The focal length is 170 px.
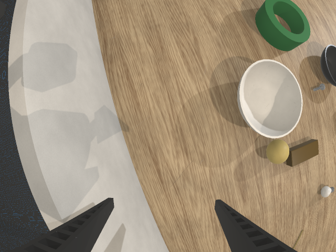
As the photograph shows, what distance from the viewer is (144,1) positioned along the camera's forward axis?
0.268 metres

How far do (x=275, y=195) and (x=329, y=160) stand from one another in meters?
0.172

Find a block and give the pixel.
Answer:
(302, 152)

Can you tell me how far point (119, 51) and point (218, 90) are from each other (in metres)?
0.188

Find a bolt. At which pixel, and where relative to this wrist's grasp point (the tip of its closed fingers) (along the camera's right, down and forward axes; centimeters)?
(320, 87), offset (32.9, -14.2, 12.9)

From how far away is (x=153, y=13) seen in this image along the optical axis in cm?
26.8

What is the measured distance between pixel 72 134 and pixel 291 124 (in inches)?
11.69

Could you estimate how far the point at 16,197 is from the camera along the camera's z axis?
97.5cm

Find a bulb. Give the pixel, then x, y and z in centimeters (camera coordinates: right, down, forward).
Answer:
(327, 191), at (35.7, 14.7, 23.7)

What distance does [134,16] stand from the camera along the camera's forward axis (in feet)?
0.884

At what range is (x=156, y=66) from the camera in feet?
0.885

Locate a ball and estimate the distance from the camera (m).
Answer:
[277,151], 0.226 m

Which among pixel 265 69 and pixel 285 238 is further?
pixel 285 238

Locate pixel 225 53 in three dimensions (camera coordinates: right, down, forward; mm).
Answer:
(101, -128, 264)

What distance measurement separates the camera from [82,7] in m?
0.214

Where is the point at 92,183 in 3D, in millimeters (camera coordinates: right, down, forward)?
(-69, 53, 138)

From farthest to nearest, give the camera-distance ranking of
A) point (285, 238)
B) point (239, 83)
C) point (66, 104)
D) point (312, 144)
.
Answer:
point (285, 238) > point (312, 144) > point (239, 83) > point (66, 104)

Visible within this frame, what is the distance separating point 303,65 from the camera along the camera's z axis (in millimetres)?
257

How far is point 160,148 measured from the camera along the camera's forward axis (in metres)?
0.272

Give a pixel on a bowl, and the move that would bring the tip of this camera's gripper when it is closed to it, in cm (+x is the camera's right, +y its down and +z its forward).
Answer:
[270,99], offset (18.4, -10.8, 14.2)

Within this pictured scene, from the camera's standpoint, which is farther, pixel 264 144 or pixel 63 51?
pixel 264 144

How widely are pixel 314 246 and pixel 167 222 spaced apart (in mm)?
457
